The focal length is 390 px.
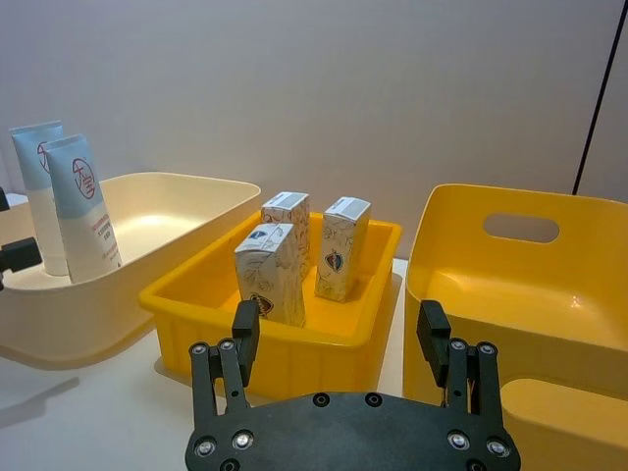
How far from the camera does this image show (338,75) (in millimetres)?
480

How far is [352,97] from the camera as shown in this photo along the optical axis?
483mm

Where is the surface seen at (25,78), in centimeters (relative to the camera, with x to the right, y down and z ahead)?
(-51.1, -27.6, 67.2)

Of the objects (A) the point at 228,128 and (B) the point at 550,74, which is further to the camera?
(A) the point at 228,128

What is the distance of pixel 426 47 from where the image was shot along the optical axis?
0.435 meters

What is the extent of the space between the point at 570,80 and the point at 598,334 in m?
0.260

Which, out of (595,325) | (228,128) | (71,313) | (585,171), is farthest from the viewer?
(228,128)

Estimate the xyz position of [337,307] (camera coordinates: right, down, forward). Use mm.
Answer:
(23, 76, 410)

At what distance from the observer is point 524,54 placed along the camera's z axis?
40.5 centimetres

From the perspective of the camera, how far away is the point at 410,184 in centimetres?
49.7

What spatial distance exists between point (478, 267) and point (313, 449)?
0.416 m

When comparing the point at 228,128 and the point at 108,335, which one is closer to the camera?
the point at 108,335

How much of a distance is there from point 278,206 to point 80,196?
0.601 feet

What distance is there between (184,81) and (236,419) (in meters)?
0.554

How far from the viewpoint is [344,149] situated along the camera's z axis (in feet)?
1.678

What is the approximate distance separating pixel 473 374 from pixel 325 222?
0.260 m

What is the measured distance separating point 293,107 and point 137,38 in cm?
26.5

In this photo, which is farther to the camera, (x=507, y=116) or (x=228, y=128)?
(x=228, y=128)

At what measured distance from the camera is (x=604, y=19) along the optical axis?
373 mm

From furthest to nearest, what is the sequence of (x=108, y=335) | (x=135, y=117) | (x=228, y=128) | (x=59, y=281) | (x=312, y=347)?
1. (x=135, y=117)
2. (x=228, y=128)
3. (x=59, y=281)
4. (x=108, y=335)
5. (x=312, y=347)

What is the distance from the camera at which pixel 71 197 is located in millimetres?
340

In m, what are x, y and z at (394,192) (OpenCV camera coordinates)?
(0.104, -0.056, 0.508)

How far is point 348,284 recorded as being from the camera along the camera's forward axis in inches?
16.38
